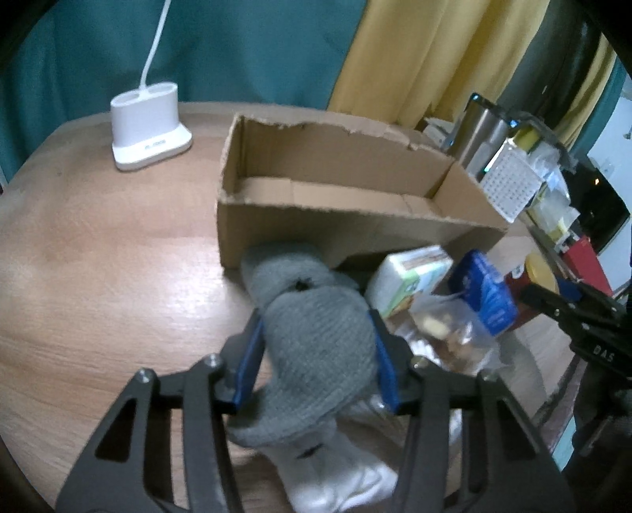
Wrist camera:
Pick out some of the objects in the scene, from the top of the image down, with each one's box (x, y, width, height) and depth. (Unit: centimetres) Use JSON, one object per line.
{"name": "white plastic device", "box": [110, 0, 82, 171], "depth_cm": 21.0}
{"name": "stainless steel kettle", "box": [442, 93, 134, 84], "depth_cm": 28.6}
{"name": "cardboard box", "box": [217, 115, 291, 154], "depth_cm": 26.0}
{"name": "white perforated plastic basket", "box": [480, 140, 63, 83], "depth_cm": 30.4}
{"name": "white green small box", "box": [365, 245, 88, 73], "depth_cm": 13.9}
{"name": "blue plastic package", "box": [448, 250, 70, 85], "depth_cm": 16.5}
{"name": "clear plastic bag", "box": [342, 296, 161, 151], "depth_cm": 13.9}

